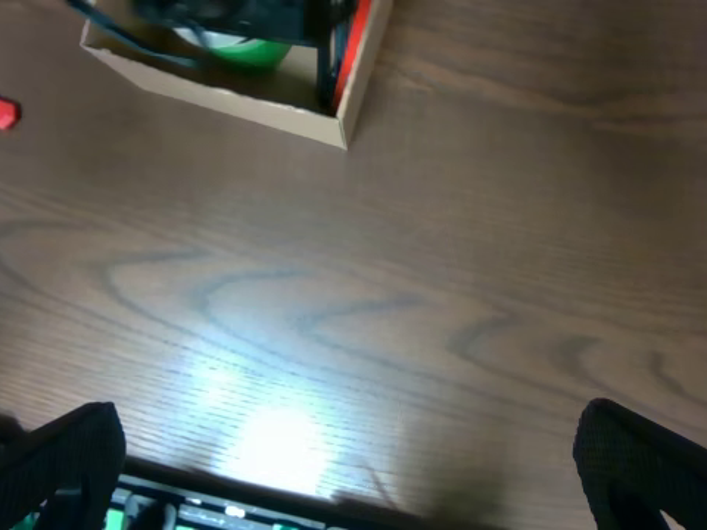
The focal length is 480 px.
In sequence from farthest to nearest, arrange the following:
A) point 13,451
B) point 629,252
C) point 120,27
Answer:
point 629,252
point 120,27
point 13,451

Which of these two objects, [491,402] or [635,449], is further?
[491,402]

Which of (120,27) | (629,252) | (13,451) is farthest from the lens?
(629,252)

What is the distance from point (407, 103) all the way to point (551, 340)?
0.24 meters

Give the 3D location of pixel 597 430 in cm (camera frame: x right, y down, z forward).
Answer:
(4.5, 3.0, 8.8)

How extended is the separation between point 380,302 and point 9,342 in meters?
0.35

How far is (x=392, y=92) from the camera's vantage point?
0.42m

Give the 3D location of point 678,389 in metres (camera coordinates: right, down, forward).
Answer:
(0.283, 0.109, 0.418)

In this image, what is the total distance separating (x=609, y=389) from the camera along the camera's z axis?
42.0cm

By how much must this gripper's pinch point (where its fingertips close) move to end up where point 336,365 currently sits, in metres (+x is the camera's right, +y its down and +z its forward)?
(-0.014, 0.055, 0.332)

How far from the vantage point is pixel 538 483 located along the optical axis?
425 mm

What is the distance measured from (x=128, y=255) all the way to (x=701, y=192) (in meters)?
0.51

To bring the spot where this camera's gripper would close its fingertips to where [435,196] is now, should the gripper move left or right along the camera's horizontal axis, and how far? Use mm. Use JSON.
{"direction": "right", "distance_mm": 73}

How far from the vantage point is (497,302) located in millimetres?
420

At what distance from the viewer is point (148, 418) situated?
17.09 inches

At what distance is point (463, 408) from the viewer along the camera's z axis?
425 mm

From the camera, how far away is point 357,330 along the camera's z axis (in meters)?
0.42

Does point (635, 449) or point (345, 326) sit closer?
point (635, 449)

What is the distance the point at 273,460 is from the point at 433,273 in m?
0.22

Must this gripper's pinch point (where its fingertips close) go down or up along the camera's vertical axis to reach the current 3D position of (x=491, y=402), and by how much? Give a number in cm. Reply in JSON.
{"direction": "down", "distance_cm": 8.7}

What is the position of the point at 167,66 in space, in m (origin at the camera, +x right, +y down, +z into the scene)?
(-0.166, -0.177, 0.421)

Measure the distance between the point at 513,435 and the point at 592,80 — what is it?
317 mm

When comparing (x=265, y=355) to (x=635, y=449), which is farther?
(x=265, y=355)

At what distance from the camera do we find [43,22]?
42.2cm

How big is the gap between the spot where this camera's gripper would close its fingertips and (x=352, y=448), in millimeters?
359

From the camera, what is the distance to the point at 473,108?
0.41 m

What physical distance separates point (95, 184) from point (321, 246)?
214 millimetres
